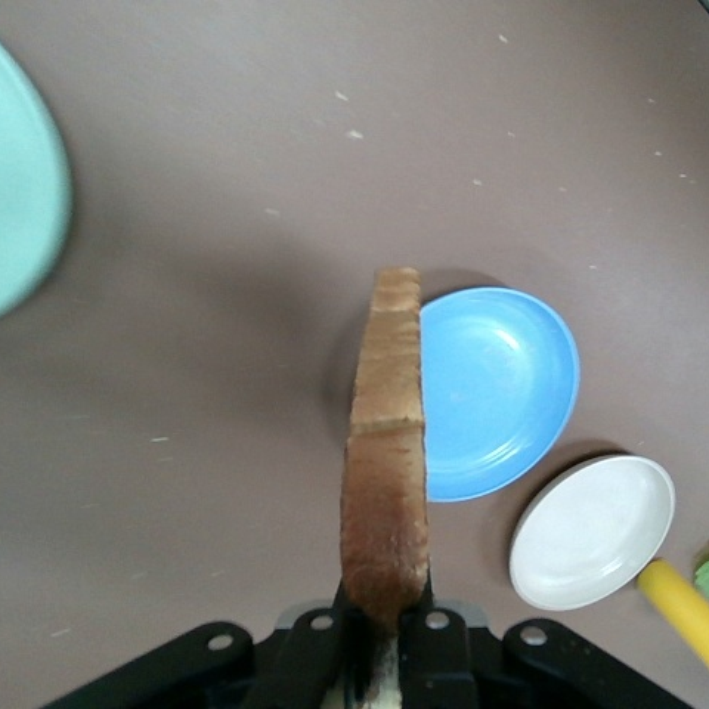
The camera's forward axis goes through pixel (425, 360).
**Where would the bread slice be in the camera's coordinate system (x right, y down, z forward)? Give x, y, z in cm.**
-0.8, 3.7, 11.3

